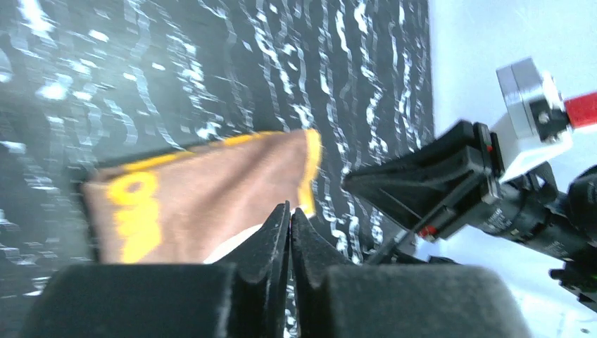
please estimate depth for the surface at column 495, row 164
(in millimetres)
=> ~228 millimetres
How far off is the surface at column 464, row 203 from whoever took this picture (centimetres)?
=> ~24.1 centimetres
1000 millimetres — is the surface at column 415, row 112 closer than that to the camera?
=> yes
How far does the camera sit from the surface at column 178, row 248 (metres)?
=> ~0.287 metres
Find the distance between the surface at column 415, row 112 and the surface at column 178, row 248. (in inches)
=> ~21.0 inches
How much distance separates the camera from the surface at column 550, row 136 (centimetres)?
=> ~19.0 centimetres
